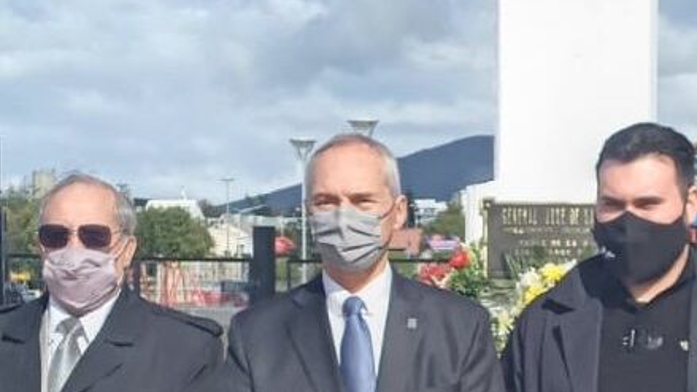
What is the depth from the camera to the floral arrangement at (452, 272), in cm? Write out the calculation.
Edge pixels: (415, 276), (487, 276)
True size across the view ≈ 36.4 cm
Size in pixels = 487 - 415 = 72 px
Focal length ≈ 1570 px
Depth = focal length × true size / size in pixels = 1570 × 36.4 / 72 = 793.7 cm
